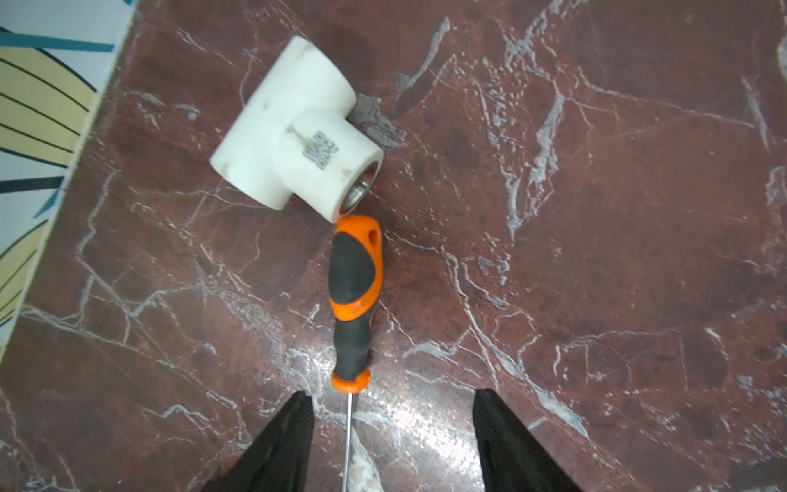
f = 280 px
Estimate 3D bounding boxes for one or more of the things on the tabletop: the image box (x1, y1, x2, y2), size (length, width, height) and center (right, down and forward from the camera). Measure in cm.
- white plastic pipe tee: [210, 36, 383, 223], [6.0, 5.4, 3.7], [-3.5, -4.0, 12.6] cm

